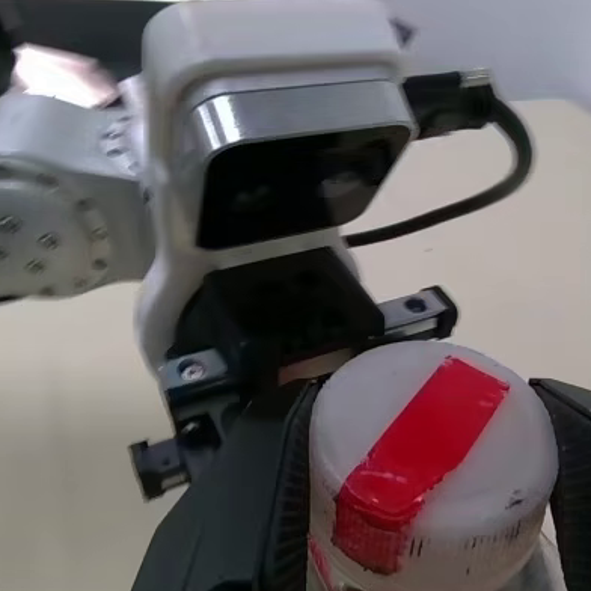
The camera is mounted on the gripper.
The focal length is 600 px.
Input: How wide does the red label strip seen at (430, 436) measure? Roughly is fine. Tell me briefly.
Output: To fit around the red label strip seen at (430, 436), the fingers should spread 1 cm.
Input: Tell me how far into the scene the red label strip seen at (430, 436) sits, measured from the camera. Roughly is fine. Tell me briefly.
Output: The distance between the lens and the red label strip seen at (430, 436) is 8 cm.
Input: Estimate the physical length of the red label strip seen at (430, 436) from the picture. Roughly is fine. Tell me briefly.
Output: The longest measurement of the red label strip seen at (430, 436) is around 3 cm.
